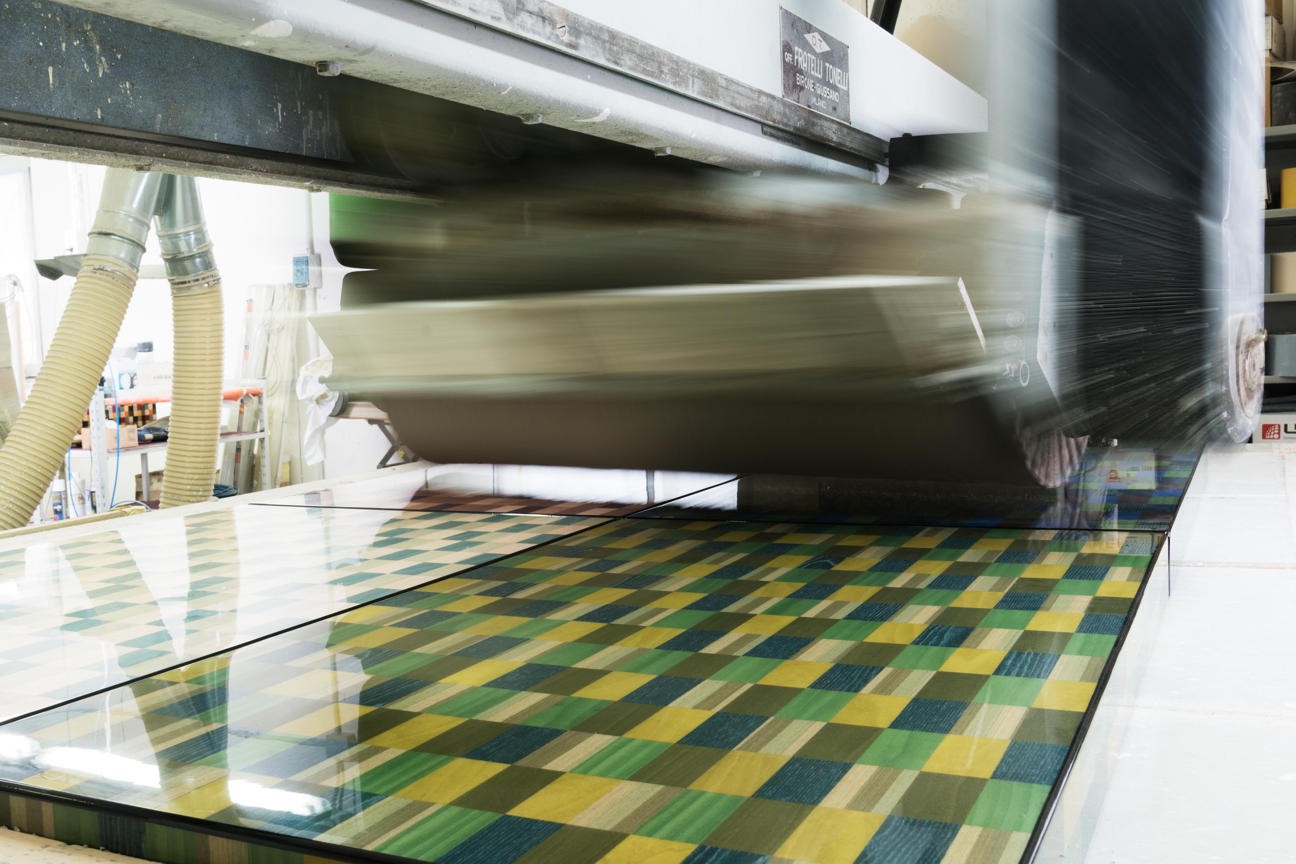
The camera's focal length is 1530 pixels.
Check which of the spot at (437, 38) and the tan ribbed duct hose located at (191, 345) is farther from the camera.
the tan ribbed duct hose located at (191, 345)
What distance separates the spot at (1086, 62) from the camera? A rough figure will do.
318 centimetres
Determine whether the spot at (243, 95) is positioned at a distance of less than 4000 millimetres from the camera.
yes
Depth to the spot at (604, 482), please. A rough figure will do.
417 centimetres
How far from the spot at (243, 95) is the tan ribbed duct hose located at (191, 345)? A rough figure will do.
183 centimetres
